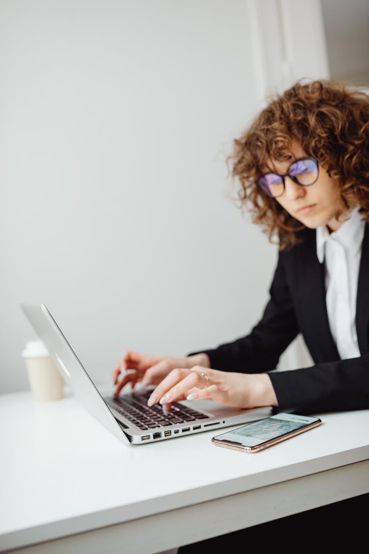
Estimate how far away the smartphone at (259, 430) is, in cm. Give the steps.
Edge pixels: (211, 440), (321, 421)
Actual size parallel to the image plane: about 17.7 cm
Size in the image = sqrt((321 - 211)^2 + (440 - 421)^2) = 112 px
Focal length: about 450 px
Distance = focal length * actual size / size in the image = 450 * 17.7 / 112 = 71.1 cm
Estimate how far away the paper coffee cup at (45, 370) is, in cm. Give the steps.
Edge pixels: (36, 339), (52, 401)
Actual size parallel to the image plane: about 17.0 cm
Size in the image = sqrt((52 - 36)^2 + (401 - 339)^2) = 64 px
Distance = focal length * actual size / size in the image = 450 * 17.0 / 64 = 119.5 cm
